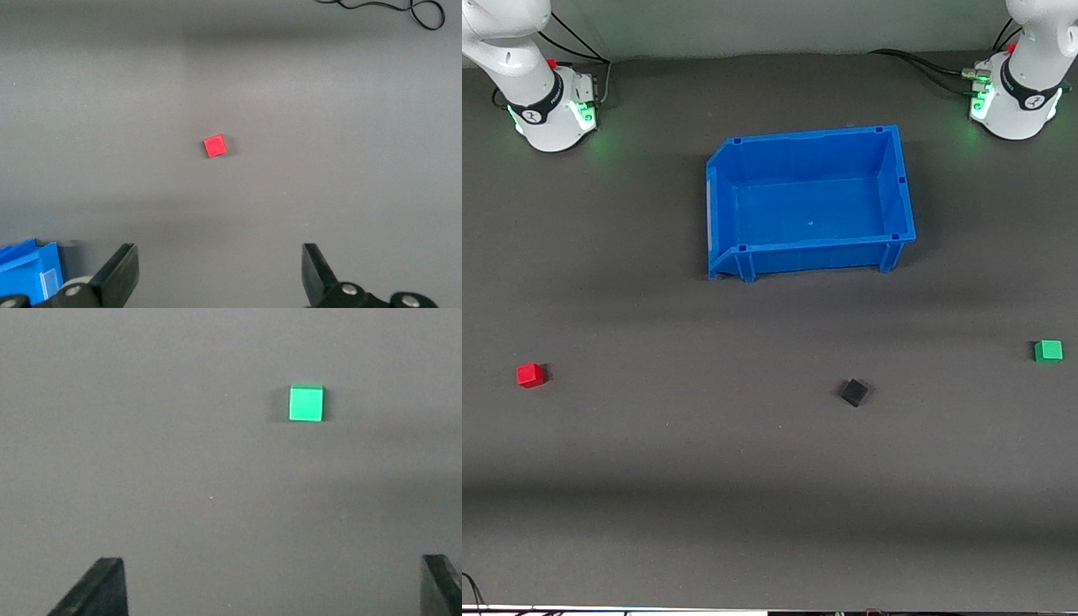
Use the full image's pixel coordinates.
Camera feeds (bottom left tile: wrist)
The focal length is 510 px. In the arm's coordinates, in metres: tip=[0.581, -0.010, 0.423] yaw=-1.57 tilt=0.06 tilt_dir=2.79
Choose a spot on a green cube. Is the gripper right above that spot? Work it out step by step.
Green cube: pixel (306, 405)
Going straight down, the gripper lands at: (305, 401)
Error right in the picture ≈ 0.000 m
Error up in the picture ≈ -0.004 m
Picture right, in the arm's axes = (cos(yaw), sin(yaw)) = (cos(-1.57), sin(-1.57)) = (0.001, -1.000)
Picture up, in the arm's axes = (-sin(yaw), cos(yaw)) = (1.000, 0.001)
Move = error right * picture right + error up * picture up = 0.000 * (0.001, -1.000) + (-0.004) * (1.000, 0.001) = (-0.004, 0.000) m
Goal = tip + move = (0.581, -0.010) + (-0.004, 0.000) = (0.577, -0.010) m
Distance to move = sqrt((-0.004)^2 + 0.000^2) = 0.004 m
Lined up (within 0.02 m)? 0.004 < 0.02, so yes
